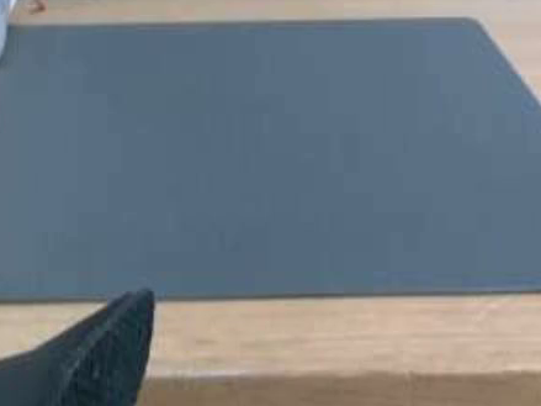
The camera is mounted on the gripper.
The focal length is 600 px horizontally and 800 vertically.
Please tell me the depth of the dark grey mat at (222,146) as seen from the camera. I need it in cm. Just the number. 33
Given 20 cm, is point (482,106) nearer the camera than that? True or false? false
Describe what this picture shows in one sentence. A flat blue-grey mat lies on a light wooden surface, with a dark gripper finger at the lower left and small, partly visible items at the top left corner.
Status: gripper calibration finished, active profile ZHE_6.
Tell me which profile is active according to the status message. The active profile is ZHE_6.
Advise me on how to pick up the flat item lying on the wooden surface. Lift it by an edge or corner.
